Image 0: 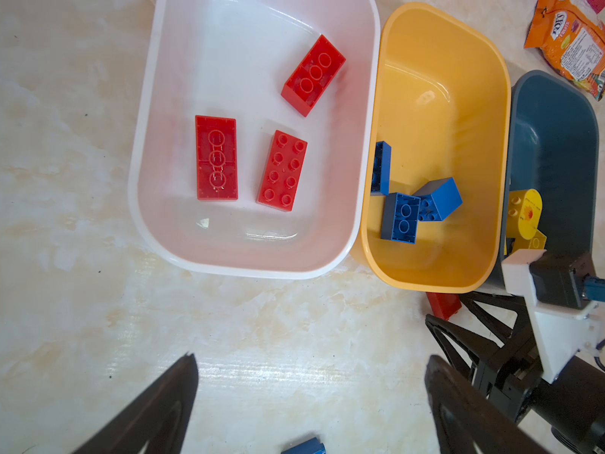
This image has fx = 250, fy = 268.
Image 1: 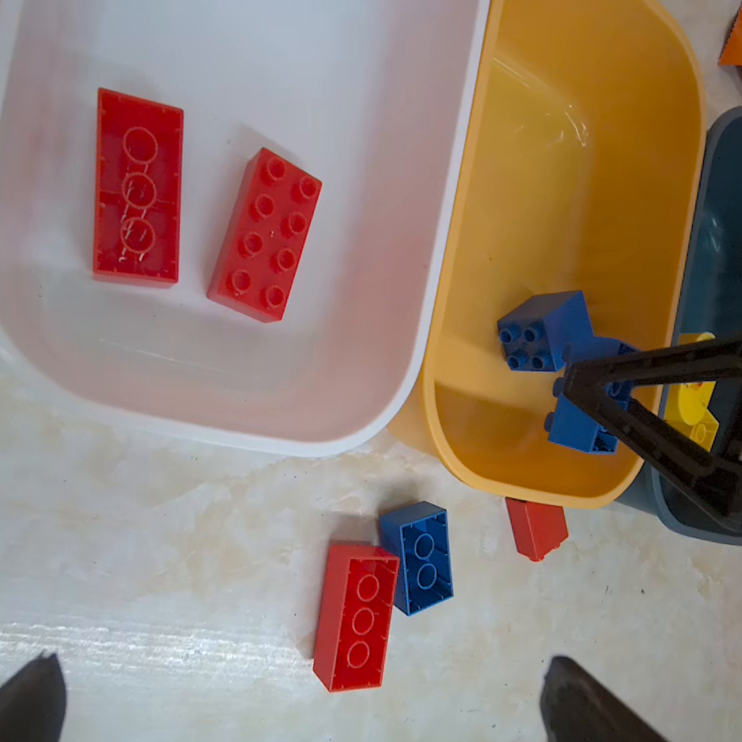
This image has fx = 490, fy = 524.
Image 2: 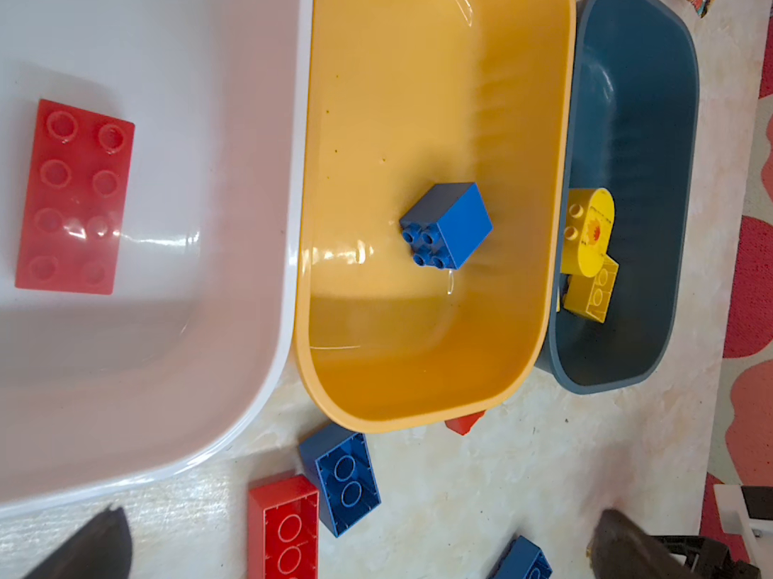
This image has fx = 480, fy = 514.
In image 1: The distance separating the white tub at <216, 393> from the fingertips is 15 cm.
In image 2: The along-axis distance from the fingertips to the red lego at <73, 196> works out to 11 cm.
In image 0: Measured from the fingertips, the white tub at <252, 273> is 10 cm away.
